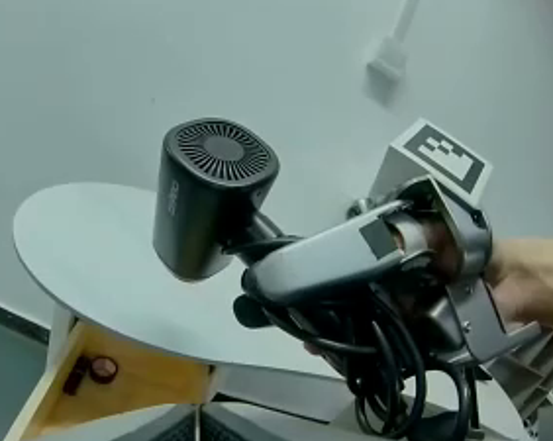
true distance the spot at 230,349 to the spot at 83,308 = 0.168 m.
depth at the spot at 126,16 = 0.627 m.
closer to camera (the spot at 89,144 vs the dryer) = The dryer.
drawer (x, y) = 100,373
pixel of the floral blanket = No floral blanket visible.
